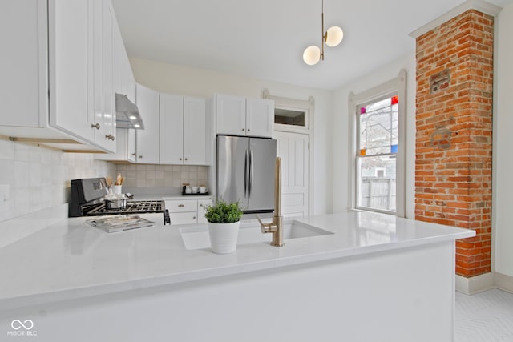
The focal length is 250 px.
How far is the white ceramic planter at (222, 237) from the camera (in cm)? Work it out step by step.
Opposite edges: (223, 223), (223, 254)
Actual span ≈ 11.5 cm
Span in the image = 254 - 223 = 31 px
Depth = focal length × actual span / span in the image = 250 × 11.5 / 31 = 92.7 cm
